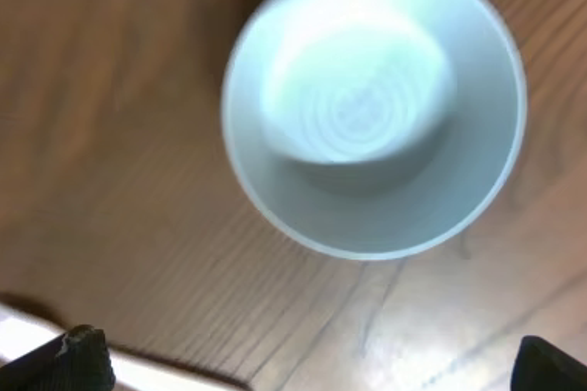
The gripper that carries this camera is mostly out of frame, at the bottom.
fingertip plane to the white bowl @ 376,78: 6.6 in
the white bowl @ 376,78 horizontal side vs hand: right
